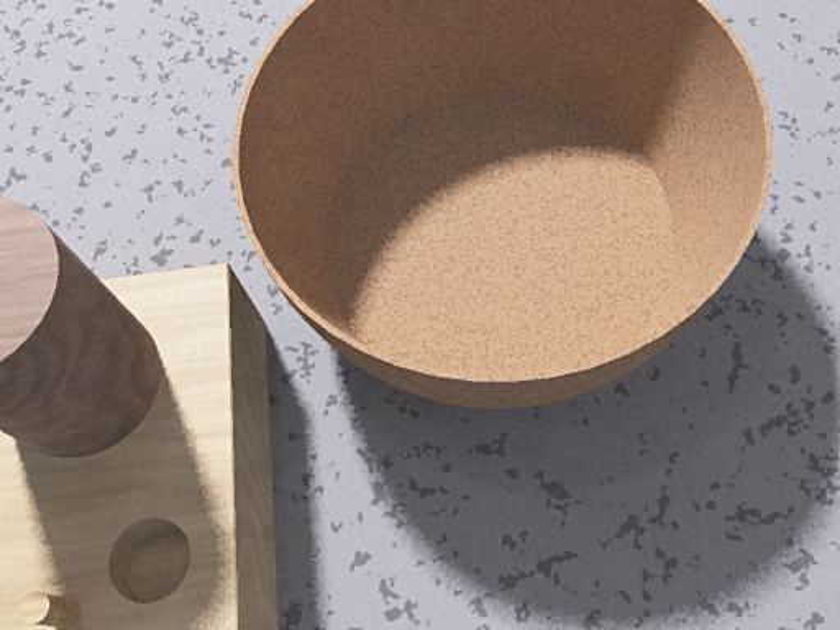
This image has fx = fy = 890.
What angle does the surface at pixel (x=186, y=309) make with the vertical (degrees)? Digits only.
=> 90
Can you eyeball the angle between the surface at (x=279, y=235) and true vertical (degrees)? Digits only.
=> 13
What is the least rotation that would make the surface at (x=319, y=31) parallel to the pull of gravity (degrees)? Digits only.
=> 4
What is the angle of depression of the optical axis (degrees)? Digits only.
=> 66
